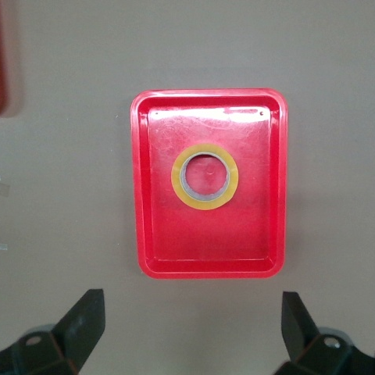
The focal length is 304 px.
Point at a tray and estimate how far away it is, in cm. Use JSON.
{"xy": [205, 241], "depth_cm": 56.9}
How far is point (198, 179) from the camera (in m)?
0.553
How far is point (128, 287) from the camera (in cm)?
58.5
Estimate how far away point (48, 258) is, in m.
0.579
